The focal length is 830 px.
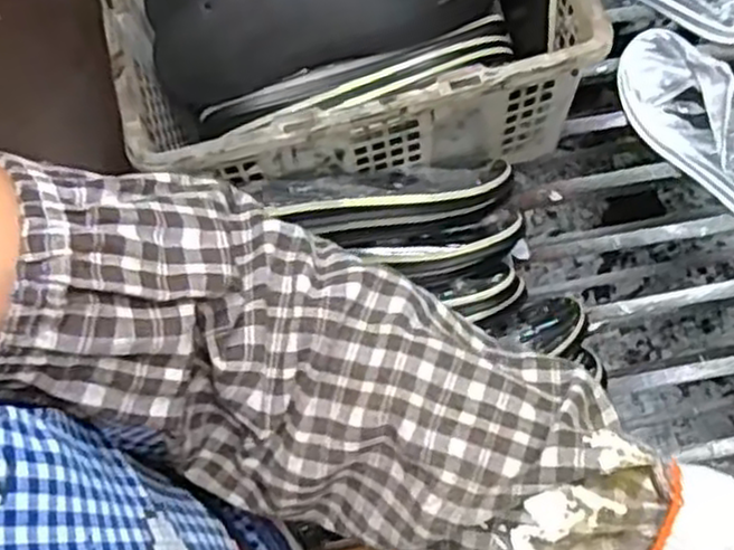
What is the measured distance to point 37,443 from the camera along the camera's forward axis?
0.897 feet

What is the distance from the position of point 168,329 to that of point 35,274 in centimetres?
5.1

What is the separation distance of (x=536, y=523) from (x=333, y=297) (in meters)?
0.125

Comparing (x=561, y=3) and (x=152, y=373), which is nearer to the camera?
(x=152, y=373)

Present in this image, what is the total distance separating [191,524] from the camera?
36.2 cm

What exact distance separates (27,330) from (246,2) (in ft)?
1.412

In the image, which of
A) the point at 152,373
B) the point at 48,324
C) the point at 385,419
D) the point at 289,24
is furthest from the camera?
the point at 289,24

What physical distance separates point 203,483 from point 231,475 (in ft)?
0.045

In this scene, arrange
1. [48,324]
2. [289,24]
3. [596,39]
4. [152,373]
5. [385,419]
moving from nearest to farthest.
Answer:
1. [48,324]
2. [152,373]
3. [385,419]
4. [596,39]
5. [289,24]

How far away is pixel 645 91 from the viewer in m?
0.775

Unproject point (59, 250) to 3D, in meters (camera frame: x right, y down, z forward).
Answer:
(-0.099, -0.008, 0.279)

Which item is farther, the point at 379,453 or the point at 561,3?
the point at 561,3

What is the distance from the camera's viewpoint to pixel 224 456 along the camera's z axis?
395 mm

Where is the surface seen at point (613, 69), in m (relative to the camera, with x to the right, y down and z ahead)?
(0.256, -0.213, 0.836)

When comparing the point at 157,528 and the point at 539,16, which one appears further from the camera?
the point at 539,16

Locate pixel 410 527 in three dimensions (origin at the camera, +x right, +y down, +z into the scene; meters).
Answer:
(0.018, 0.105, 0.353)

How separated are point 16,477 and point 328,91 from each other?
1.534 ft

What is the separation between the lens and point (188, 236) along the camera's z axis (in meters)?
0.318

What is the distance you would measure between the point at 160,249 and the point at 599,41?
15.60 inches

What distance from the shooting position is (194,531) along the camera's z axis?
360mm

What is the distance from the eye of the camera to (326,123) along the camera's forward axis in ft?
1.874

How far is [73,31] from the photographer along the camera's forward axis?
1.949 meters

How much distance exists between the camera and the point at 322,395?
362 mm
